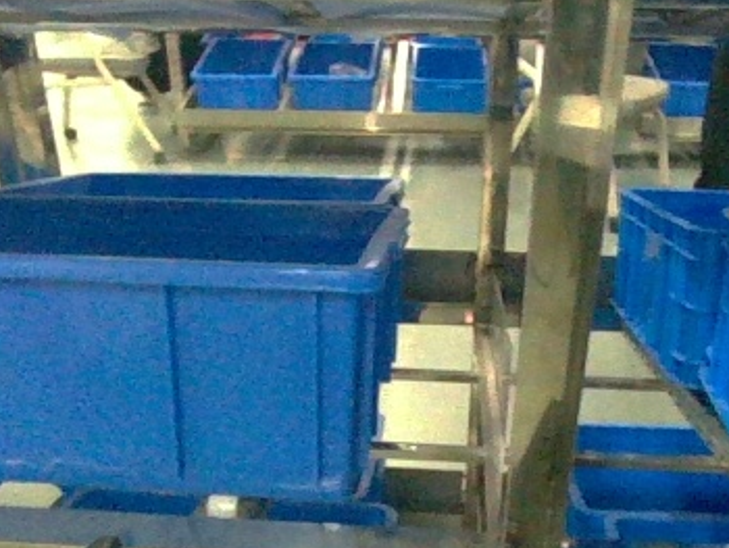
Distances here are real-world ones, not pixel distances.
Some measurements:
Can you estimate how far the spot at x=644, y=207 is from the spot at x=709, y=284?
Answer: 9.7 inches
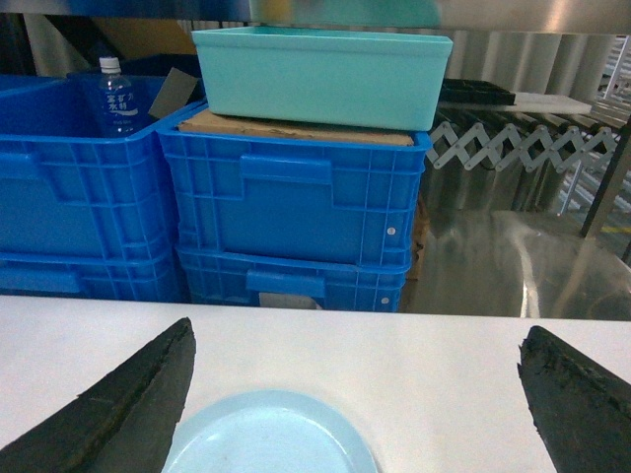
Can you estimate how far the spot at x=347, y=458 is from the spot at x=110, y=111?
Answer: 27.6 inches
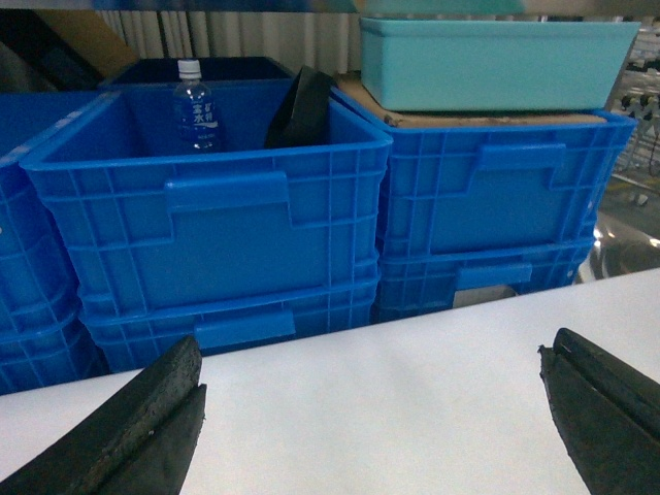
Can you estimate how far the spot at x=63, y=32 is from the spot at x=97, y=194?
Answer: 38.9 inches
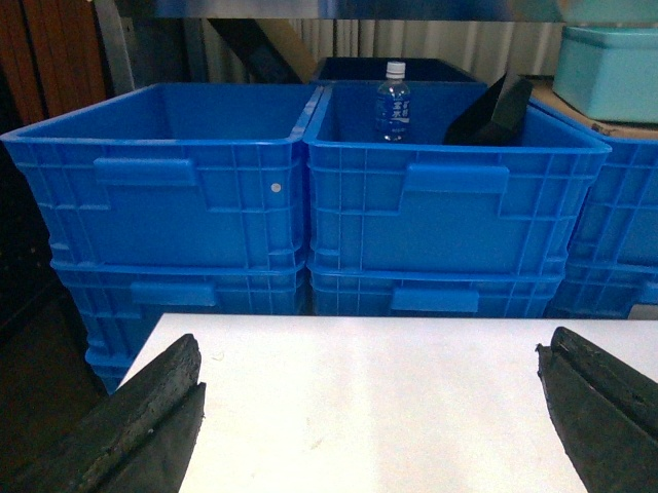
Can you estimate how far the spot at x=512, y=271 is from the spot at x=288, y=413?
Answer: 11.9 inches
